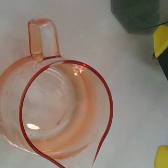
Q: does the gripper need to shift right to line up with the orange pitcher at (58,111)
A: Nope
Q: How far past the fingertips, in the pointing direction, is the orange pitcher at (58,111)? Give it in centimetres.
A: About 12.8 centimetres, forward only.
